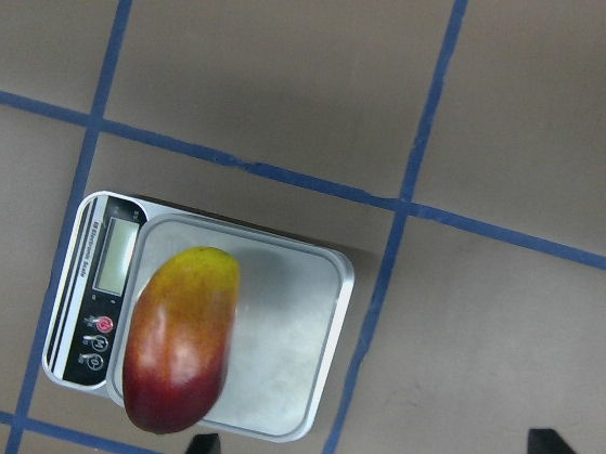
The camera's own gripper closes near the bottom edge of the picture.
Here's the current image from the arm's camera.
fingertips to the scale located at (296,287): 197 millimeters.
